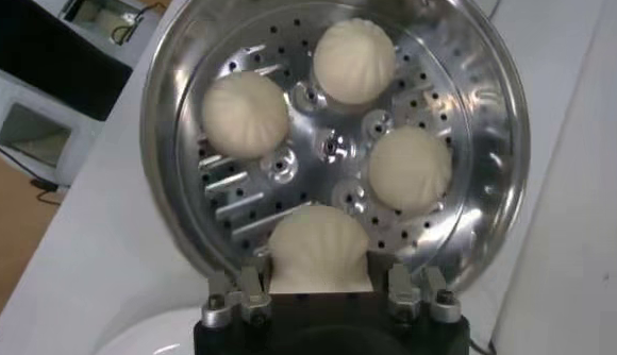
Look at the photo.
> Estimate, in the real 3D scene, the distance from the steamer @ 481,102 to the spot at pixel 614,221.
24.7 cm.
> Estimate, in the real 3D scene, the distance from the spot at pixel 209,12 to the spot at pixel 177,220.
16.5 cm.
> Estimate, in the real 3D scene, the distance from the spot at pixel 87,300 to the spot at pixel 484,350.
52.1 cm.
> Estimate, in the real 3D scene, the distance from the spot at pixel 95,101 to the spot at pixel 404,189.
92.7 cm.
